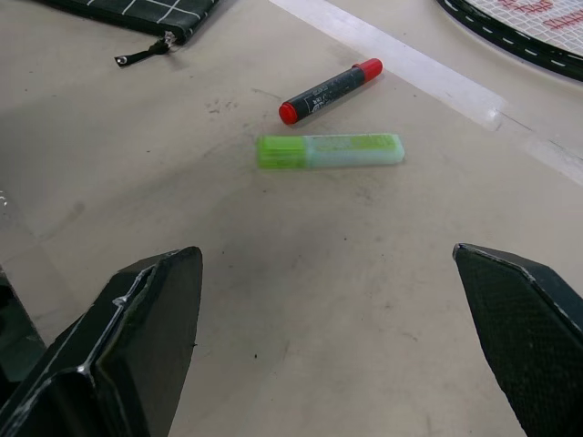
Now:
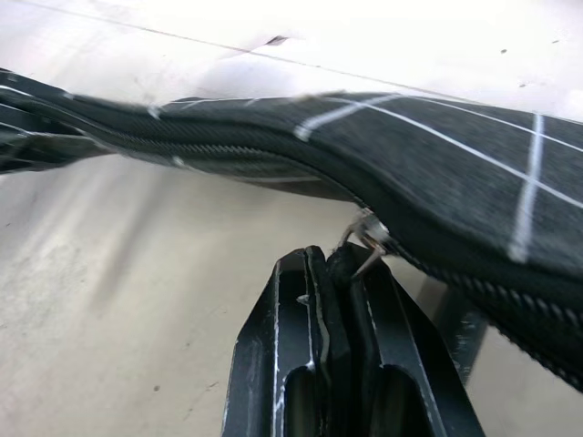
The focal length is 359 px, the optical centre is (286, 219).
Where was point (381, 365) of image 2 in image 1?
on the gripper
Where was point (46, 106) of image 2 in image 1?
out of view
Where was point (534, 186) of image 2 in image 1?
out of view
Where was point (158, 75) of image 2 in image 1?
out of view
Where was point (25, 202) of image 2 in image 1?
out of view
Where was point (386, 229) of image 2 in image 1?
moved
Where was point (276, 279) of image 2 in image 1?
on the gripper
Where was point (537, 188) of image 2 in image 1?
out of view
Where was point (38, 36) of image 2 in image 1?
out of view
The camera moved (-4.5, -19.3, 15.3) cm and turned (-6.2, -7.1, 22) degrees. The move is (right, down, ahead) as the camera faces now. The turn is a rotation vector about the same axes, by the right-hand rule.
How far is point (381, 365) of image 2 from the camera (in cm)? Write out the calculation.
Same point in image 1: it moves with the camera, so can't triangulate
Depth: about 5.7 cm
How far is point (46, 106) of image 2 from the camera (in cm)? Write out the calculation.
Same point in image 1: out of view, so can't triangulate
Depth: about 11.3 cm
